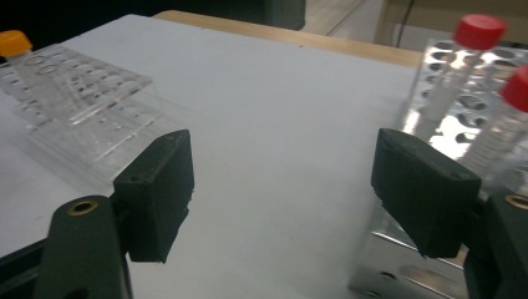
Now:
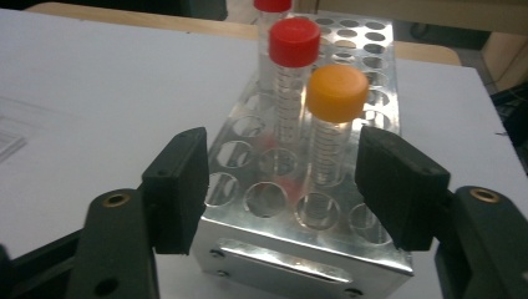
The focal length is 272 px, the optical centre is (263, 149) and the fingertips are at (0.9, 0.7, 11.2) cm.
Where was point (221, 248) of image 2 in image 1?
[402, 274]
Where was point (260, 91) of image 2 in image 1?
[424, 120]
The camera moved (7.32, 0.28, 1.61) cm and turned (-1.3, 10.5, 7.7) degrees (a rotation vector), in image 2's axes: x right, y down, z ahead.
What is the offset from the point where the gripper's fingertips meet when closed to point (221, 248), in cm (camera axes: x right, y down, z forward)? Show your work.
Match in image 1: (402, 274)
Lens distortion: small
Corrected for the turn = (402, 274) rotated by (1.3, -10.5, -7.7) degrees = (356, 243)
Disparity in x = 356 - 221 = 135 px
Pixels from centre = 356 - 263 = 93 px
Depth = (focal length * move right - pixels from centre * move ahead) / disparity = (272 * 7.32 - 93 * 1.61) / 135 = (1991.04 - 149.73) / 135 = 1841.31 / 135 = 13.6 cm
Right of the camera = (x - centre x) * depth / focal length = (221 - 263) * 13.6 / 272 = -2.1 cm
Down from the camera = (y - centre y) * depth / focal length = (248 - 149) * 13.6 / 272 = 4.9 cm
Offset = (right, down, depth) - fingertips = (-2.1, 4.9, 13.6) - (0.9, 0.7, 11.2) = (-3.0, 4.2, 2.4) cm
Between the fingers? no
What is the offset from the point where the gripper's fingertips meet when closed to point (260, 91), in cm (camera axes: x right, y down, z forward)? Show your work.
Match in image 1: (424, 120)
Lens distortion: small
Corrected for the turn = (424, 120) rotated by (1.3, -10.5, -7.7) degrees = (358, 100)
Disparity in x = 358 - 260 = 98 px
Pixels from centre = 358 - 263 = 95 px
Depth = (focal length * move right - pixels from centre * move ahead) / disparity = (272 * 7.32 - 95 * 1.61) / 98 = (1991.04 - 152.95) / 98 = 1838.09 / 98 = 18.8 cm
Right of the camera = (x - centre x) * depth / focal length = (260 - 263) * 18.8 / 272 = -0.2 cm
Down from the camera = (y - centre y) * depth / focal length = (91 - 149) * 18.8 / 272 = -4.0 cm
Offset = (right, down, depth) - fingertips = (-0.2, -4.0, 18.8) - (0.9, 0.7, 11.2) = (-1.1, -4.7, 7.6) cm
Between the fingers? no
